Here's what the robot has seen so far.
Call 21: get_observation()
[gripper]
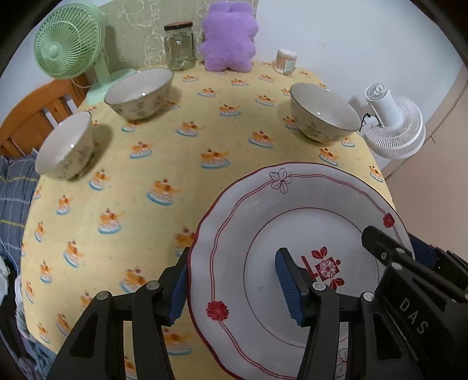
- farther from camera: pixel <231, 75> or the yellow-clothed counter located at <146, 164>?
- Between pixel <231, 75> and the yellow-clothed counter located at <146, 164>, the more distant from the lens is pixel <231, 75>.
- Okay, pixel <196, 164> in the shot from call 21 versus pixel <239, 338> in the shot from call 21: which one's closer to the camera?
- Of pixel <239, 338> in the shot from call 21 and pixel <196, 164> in the shot from call 21, the one nearer the lens is pixel <239, 338> in the shot from call 21.
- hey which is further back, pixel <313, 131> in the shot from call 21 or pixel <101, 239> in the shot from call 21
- For pixel <313, 131> in the shot from call 21 versus pixel <101, 239> in the shot from call 21, the deeper object is pixel <313, 131> in the shot from call 21.
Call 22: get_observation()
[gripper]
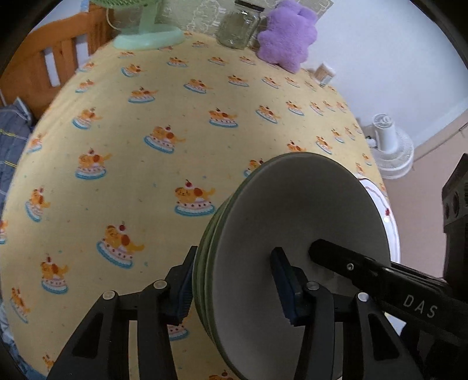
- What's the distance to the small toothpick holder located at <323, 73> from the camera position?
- Relative to the camera, the small toothpick holder located at <323, 73> sits at a depth of 14.8 in.
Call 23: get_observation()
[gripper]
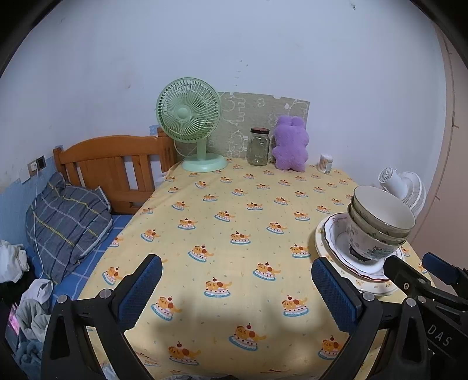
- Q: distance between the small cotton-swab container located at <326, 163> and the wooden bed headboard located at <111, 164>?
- The segment joining the small cotton-swab container located at <326, 163> and the wooden bed headboard located at <111, 164> has a length of 40.2 in.
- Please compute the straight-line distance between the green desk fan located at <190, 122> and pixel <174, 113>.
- Between the green desk fan located at <190, 122> and pixel <174, 113>, the distance is 2.4 in.
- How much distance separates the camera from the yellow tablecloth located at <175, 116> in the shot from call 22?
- The distance between the camera and the yellow tablecloth located at <175, 116> in the shot from call 22 comes out to 7.4 in.
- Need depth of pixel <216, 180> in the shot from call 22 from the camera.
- Pixel <216, 180> in the shot from call 22 is at a depth of 7.0 in.
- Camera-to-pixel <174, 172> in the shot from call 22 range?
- From the lens, pixel <174, 172> in the shot from call 22 is about 6.5 in away.
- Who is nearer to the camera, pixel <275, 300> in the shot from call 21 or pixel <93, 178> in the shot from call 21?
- Depth-wise, of pixel <275, 300> in the shot from call 21 and pixel <93, 178> in the shot from call 21, the nearer is pixel <275, 300> in the shot from call 21.
